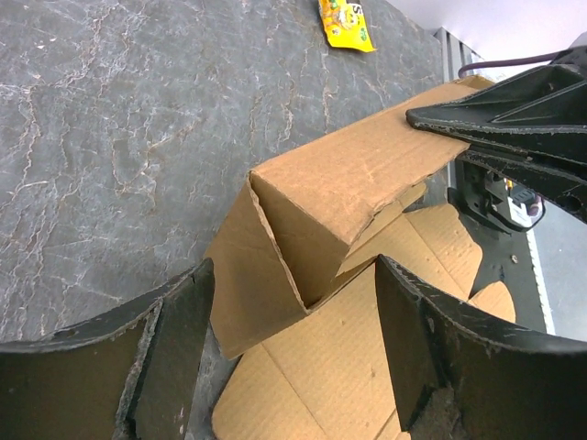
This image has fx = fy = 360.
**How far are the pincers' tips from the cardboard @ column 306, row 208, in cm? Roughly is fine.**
Around 4 centimeters

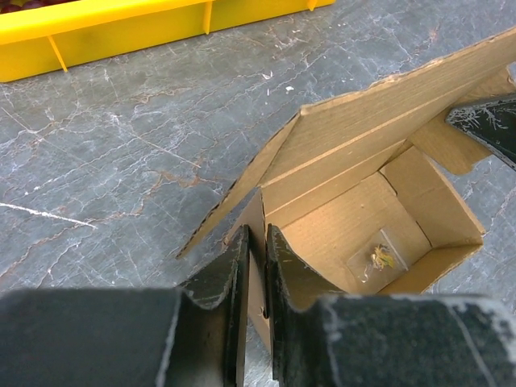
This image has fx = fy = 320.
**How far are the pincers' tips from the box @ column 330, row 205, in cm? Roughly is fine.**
Around 14 centimeters

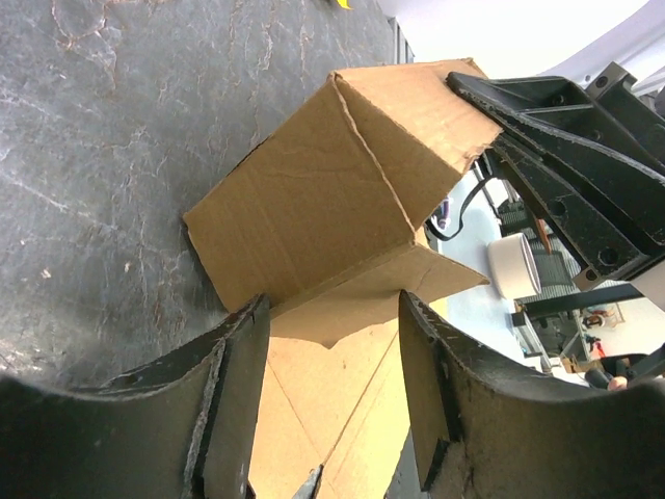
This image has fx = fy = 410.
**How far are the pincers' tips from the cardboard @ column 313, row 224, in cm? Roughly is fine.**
Around 3 centimeters

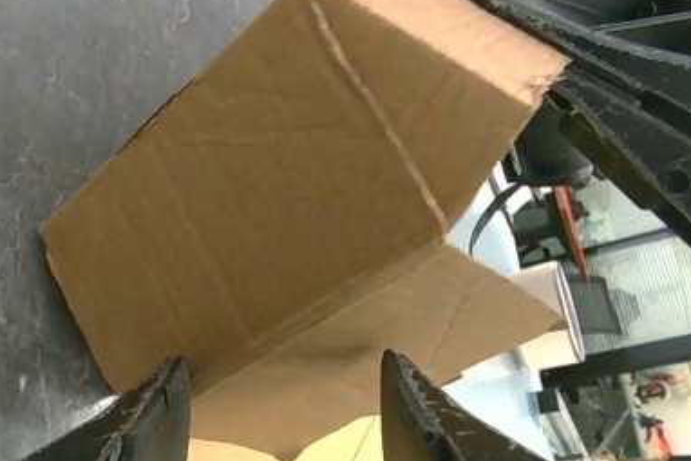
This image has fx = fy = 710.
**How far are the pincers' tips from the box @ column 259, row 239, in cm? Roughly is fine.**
Around 3 centimeters

